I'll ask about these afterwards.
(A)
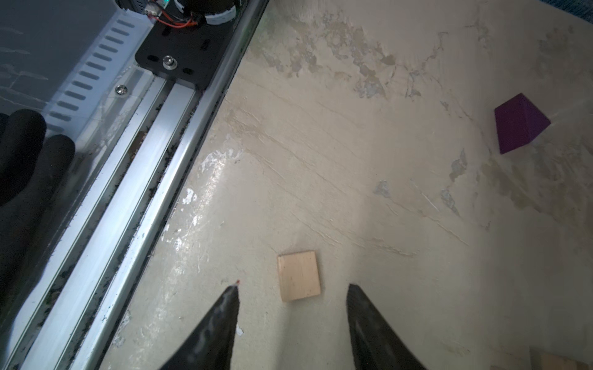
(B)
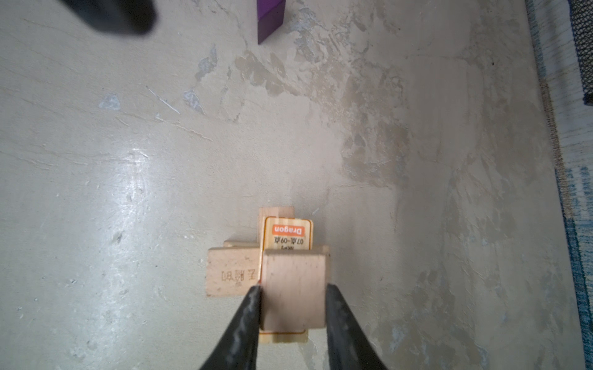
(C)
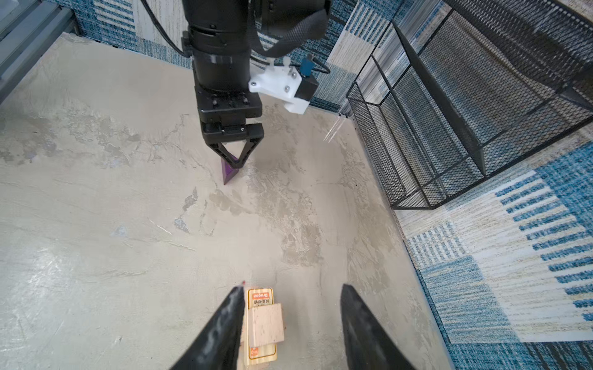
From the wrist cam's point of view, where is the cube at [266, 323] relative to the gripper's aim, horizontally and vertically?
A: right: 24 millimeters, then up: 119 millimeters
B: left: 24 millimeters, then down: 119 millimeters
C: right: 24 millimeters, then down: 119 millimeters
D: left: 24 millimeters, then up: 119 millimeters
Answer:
B
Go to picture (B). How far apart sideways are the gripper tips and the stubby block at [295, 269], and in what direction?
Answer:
Right: 2 millimeters.
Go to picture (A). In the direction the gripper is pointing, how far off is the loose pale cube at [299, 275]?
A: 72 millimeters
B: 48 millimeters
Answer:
B
